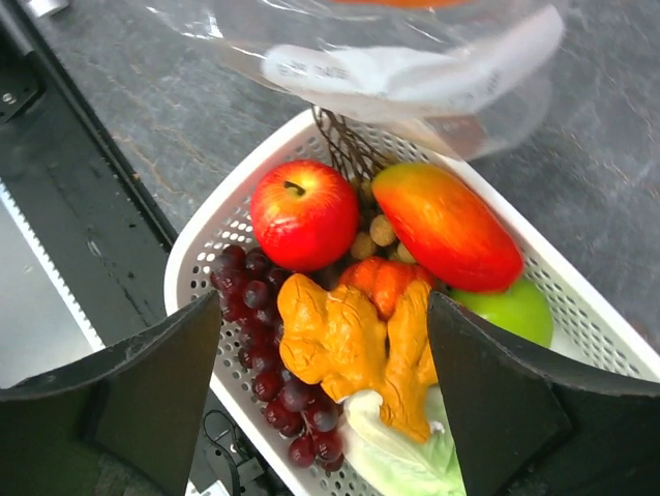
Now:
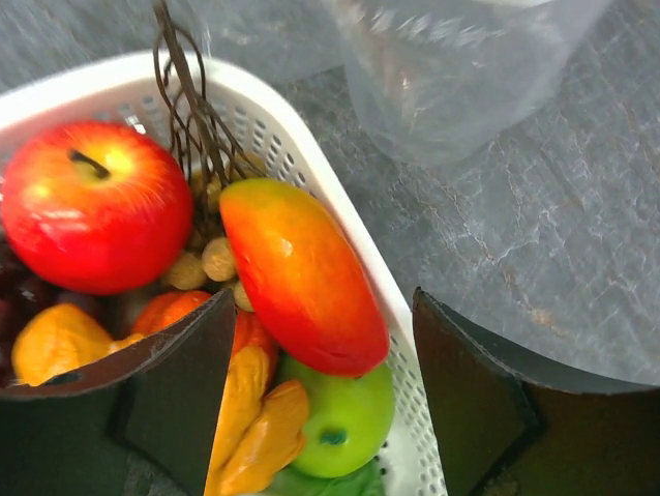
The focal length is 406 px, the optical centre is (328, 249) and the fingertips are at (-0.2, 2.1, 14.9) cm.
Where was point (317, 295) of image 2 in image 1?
[452, 230]
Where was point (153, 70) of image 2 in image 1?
[313, 119]
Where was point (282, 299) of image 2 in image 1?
[430, 240]
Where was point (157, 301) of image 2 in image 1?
[348, 269]
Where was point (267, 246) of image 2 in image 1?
[410, 206]
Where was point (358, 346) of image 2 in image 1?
[495, 262]
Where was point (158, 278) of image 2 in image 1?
[346, 251]
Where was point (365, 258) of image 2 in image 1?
[489, 200]
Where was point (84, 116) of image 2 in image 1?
[279, 162]
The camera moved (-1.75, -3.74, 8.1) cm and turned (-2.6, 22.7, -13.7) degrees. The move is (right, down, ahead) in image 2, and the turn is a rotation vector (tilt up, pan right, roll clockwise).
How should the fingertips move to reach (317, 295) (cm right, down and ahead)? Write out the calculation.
Same point in image 1: (452, 230)
Lens distortion: small
With the camera's turn undone = (452, 230) rotated by (2.6, -22.7, 13.7) degrees = (292, 222)
Parallax in y = 222 - 295 = -73 px
Pixels from centre = 222 - 249 = -27 px
Depth = (focal length × move down - pixels from centre × move ahead) / parallax = (406 × (-3.74) - (-27) × 8.1) / (-73) = (-1518.44 - (-218.7)) / (-73) = -1299.74 / (-73) = 17.8 cm
Right of the camera = (x - centre x) × depth / focal length = (317 - 328) × 17.8 / 406 = -0.5 cm
Down from the camera = (y - centre y) × depth / focal length = (295 - 249) × 17.8 / 406 = 2.0 cm
From the fingertips = (right, down, depth) - fingertips = (-0.5, 2.0, 17.8) - (-0.2, 2.1, 14.9) = (-0.3, -0.1, 2.9) cm
Is that point where the fingertips would close? no
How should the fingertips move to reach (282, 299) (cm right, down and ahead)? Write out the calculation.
Same point in image 1: (430, 240)
Lens distortion: small
With the camera's turn undone = (430, 240) rotated by (2.6, -22.7, 13.7) degrees = (270, 227)
Parallax in y = 227 - 299 = -72 px
Pixels from centre = 227 - 249 = -22 px
Depth = (focal length × move down - pixels from centre × move ahead) / parallax = (406 × (-3.74) - (-22) × 8.1) / (-72) = (-1518.44 - (-178.2)) / (-72) = -1340.24 / (-72) = 18.6 cm
Right of the camera = (x - centre x) × depth / focal length = (282 - 328) × 18.6 / 406 = -2.1 cm
Down from the camera = (y - centre y) × depth / focal length = (299 - 249) × 18.6 / 406 = 2.3 cm
From the fingertips = (right, down, depth) - fingertips = (-2.1, 2.3, 18.6) - (-0.2, 2.1, 14.9) = (-1.9, 0.2, 3.7) cm
Is that point where the fingertips would close? no
